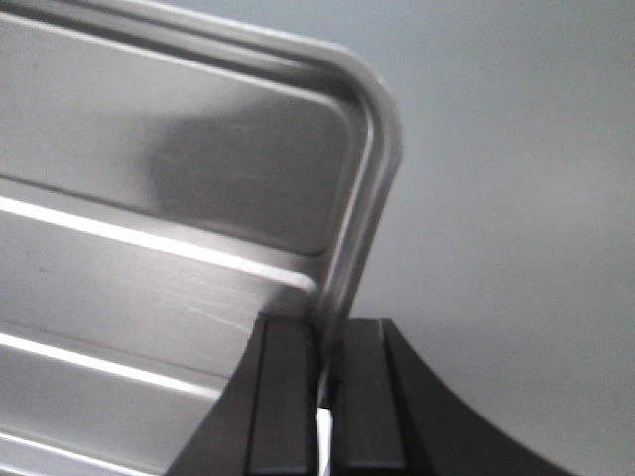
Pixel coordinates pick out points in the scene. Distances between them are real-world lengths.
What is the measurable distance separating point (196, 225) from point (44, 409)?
0.07 meters

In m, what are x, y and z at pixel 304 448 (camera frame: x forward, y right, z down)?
(0.073, -0.002, 0.034)

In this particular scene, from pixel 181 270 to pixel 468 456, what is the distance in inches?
2.94

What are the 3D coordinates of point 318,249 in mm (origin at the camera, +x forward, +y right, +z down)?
(118, 0, 7)

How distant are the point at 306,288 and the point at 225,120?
0.04m

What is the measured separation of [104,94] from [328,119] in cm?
5.2

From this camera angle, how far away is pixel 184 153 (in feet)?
0.38

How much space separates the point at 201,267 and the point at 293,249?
0.072 feet

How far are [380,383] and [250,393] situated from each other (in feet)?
0.08

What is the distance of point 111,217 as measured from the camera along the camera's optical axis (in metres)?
0.12

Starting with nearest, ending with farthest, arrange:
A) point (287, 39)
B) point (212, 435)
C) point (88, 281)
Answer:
1. point (212, 435)
2. point (287, 39)
3. point (88, 281)

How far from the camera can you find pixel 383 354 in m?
0.10

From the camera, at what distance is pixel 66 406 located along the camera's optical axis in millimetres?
137

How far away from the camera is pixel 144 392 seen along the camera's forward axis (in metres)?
0.13

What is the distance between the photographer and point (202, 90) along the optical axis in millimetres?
108

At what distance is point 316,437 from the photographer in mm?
79

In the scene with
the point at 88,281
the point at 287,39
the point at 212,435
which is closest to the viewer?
the point at 212,435

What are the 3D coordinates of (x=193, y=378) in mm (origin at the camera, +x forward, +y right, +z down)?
(132, -33, 43)

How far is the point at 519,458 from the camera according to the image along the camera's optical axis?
0.07 metres

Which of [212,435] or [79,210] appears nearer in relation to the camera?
[212,435]

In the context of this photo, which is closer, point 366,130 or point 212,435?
point 212,435

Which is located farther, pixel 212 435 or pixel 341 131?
pixel 341 131

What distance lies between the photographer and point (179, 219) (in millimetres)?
115
